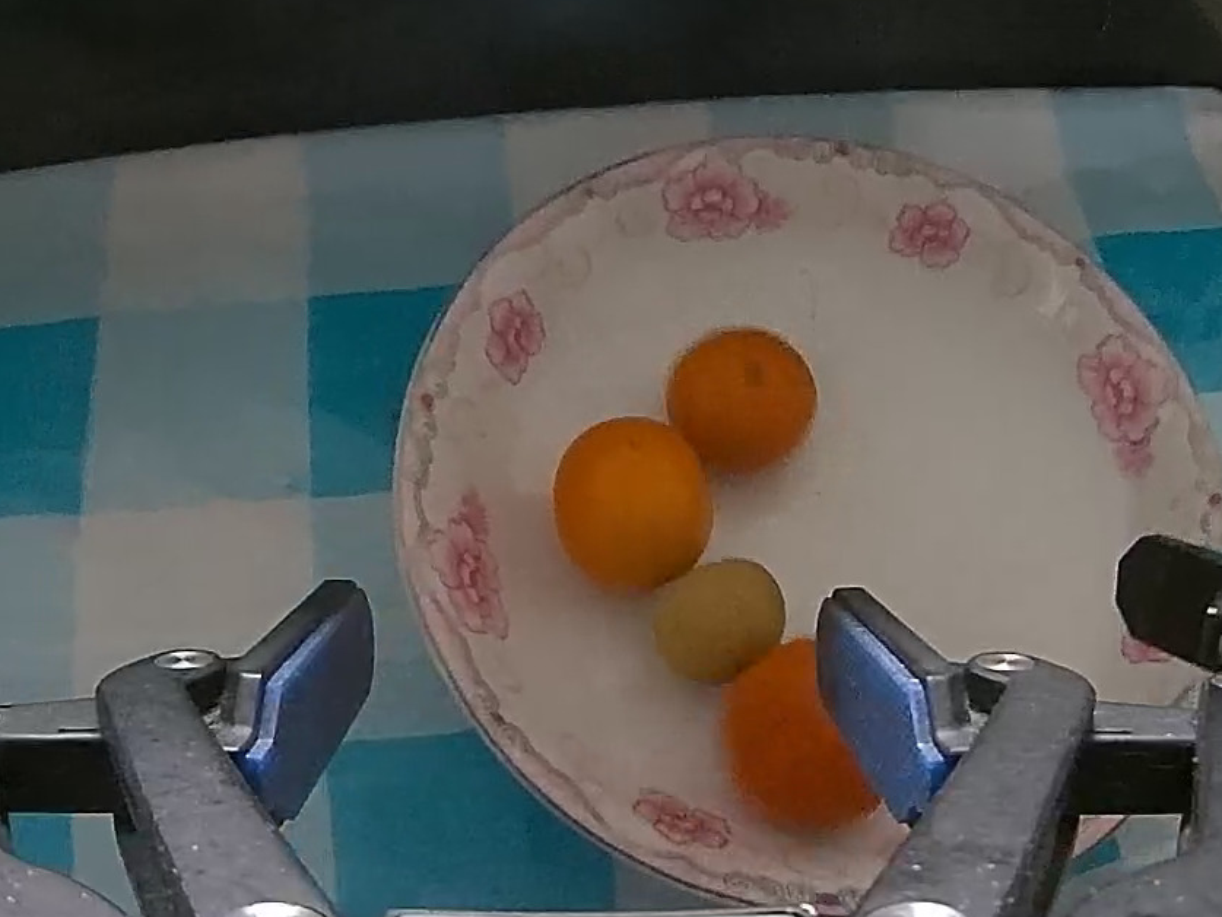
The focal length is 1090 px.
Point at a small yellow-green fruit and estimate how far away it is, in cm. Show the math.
Location: (719, 621)
Opposite edges: (661, 659), (774, 580)
Size in the image = √((774 - 661)² + (659 - 580)²) = 138 px
Actual size ≈ 2.7 cm
Depth = focal length · actual size / size in the image = 1090 · 2.7 / 138 = 21.3 cm
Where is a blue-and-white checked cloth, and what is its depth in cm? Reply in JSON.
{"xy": [22, 424], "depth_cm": 24.5}
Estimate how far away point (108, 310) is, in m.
0.265
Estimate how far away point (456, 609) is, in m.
0.202
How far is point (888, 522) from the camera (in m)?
0.243
